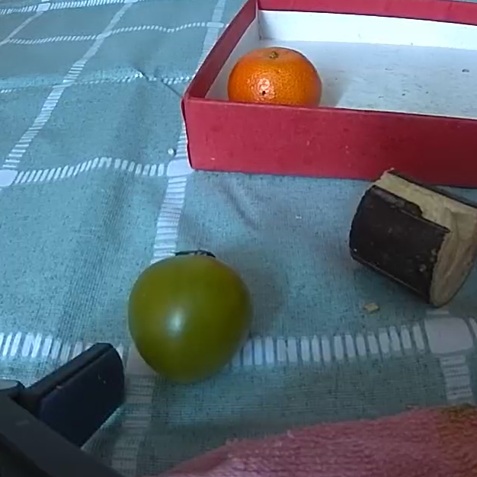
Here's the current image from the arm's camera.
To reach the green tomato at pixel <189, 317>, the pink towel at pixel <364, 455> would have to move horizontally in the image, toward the left.
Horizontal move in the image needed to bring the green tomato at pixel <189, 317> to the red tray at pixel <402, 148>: right.
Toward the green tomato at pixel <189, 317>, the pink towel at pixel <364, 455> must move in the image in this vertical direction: up.
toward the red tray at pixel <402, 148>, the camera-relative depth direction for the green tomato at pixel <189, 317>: farther
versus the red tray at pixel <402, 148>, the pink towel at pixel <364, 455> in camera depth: closer
